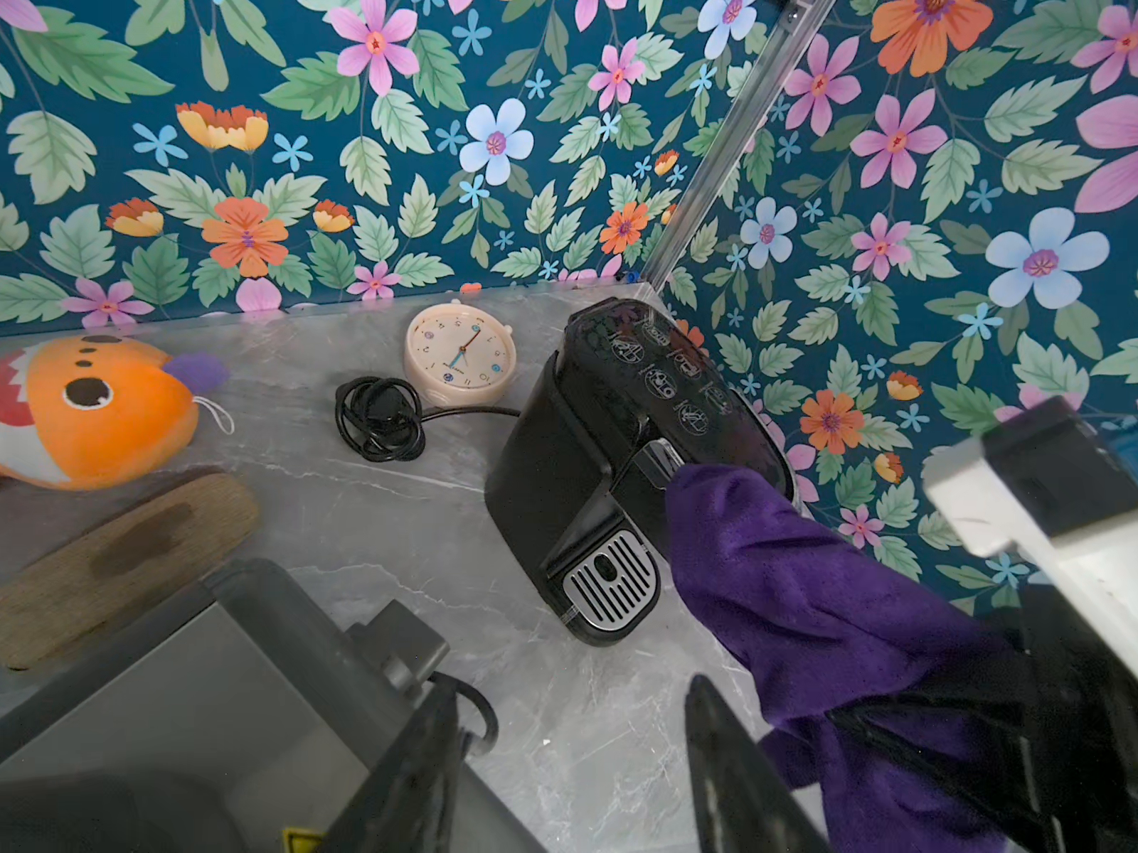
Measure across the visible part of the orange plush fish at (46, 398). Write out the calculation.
Actual size ≈ 9.5 cm
Edges: (36, 345), (65, 490)
Apparent size = √((65 − 36)² + (490 − 345)²) = 148 px
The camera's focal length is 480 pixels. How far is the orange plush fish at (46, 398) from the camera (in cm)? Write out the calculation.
Distance from the camera = focal length × actual size ÷ apparent size = 480 × 9.5 ÷ 148 = 30.8 cm
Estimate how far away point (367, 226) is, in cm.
52.6
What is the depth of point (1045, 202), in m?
0.46
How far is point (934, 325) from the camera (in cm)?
55.3
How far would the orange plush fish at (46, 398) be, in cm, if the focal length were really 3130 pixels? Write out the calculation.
Distance from the camera = focal length × actual size ÷ apparent size = 3130 × 9.5 ÷ 148 = 200.9 cm
